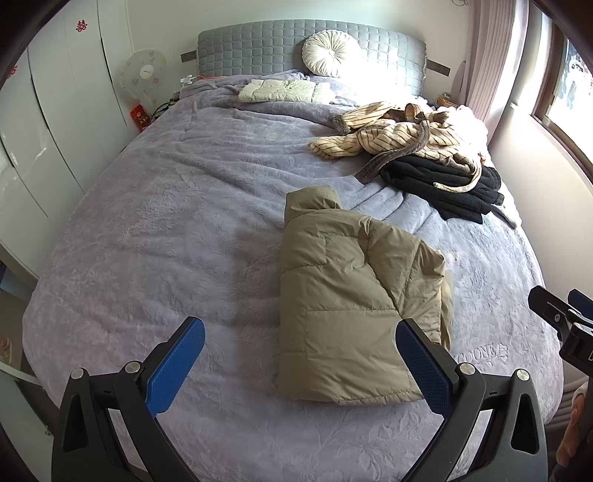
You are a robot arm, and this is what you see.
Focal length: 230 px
Q: From the camera, how far is the spot at 124,280, in m?
A: Roughly 0.452 meters from the viewpoint.
Q: I'm trying to figure out if the spot at 338,343 or the spot at 399,216 is closer to the camera. Which?
A: The spot at 338,343 is closer to the camera.
Q: Measure the straight-line distance from the spot at 401,126 to the spot at 338,343. (in m)
A: Somewhere around 0.613 meters.
